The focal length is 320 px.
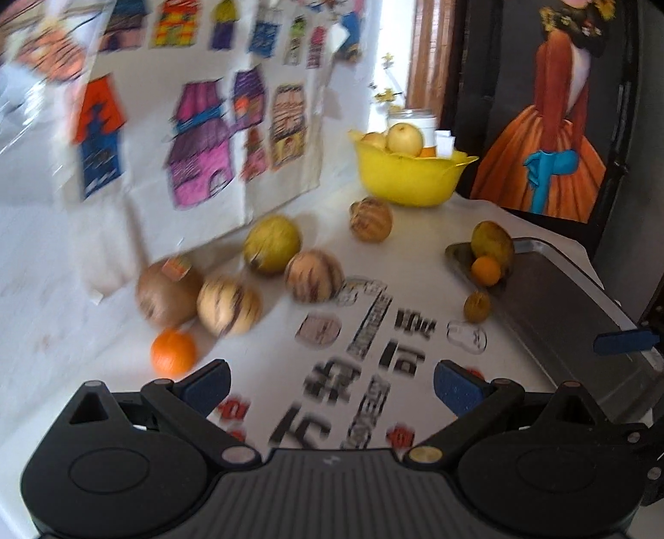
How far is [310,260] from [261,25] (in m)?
0.24

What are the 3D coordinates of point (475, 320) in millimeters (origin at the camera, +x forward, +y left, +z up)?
(275, -135, -46)

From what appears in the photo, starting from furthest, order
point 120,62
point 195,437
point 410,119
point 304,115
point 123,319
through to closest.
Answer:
point 410,119 → point 304,115 → point 123,319 → point 120,62 → point 195,437

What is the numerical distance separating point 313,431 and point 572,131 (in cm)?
112.0

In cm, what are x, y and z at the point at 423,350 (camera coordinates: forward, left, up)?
(24.6, -7.5, -6.5)

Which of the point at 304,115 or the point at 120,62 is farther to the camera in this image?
the point at 304,115

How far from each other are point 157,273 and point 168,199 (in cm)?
6.4

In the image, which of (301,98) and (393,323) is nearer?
(393,323)

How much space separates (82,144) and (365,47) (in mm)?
511

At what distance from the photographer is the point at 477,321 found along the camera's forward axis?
0.28 m

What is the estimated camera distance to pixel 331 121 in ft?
1.52

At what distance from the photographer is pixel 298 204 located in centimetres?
44.2

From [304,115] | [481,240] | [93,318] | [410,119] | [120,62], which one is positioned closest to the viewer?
[120,62]

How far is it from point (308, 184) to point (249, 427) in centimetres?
35.5

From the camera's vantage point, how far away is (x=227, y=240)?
323mm

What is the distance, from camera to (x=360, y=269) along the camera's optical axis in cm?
34.1

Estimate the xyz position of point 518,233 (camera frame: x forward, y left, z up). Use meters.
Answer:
(0.483, -0.322, 0.065)

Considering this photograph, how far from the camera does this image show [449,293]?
0.32 m

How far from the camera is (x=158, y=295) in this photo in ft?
0.69

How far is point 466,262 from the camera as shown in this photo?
1.206 ft

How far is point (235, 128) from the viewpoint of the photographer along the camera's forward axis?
10.76 inches

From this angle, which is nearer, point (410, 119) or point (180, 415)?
point (180, 415)

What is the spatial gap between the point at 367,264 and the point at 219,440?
29.8cm
